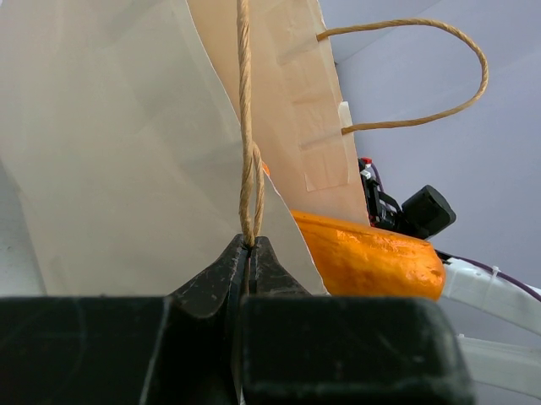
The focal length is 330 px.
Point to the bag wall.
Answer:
[118, 152]

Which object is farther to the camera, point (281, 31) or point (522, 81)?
point (522, 81)

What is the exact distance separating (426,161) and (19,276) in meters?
0.856

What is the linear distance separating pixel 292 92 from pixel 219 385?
23.5 centimetres

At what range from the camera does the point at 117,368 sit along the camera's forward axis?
3.0 centimetres

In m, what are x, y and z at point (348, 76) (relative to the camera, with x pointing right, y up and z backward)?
(0.259, 0.397, -1.011)

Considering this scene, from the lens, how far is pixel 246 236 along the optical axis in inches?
5.31

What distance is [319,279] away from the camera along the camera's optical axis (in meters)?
0.181

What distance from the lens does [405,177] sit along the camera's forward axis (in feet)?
2.878

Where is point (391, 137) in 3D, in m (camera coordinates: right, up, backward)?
(0.351, 0.189, -0.908)

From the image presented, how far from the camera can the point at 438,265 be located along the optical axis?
19.2 cm

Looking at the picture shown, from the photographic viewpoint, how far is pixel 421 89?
86.2 centimetres

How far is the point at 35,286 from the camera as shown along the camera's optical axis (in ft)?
1.084

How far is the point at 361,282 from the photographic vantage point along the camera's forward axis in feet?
0.594

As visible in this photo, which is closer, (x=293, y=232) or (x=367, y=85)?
(x=293, y=232)

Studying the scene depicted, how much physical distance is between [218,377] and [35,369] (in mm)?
42

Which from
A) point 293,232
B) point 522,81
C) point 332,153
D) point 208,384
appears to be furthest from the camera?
point 522,81

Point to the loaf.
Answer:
(364, 253)

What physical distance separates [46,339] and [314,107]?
0.246 meters
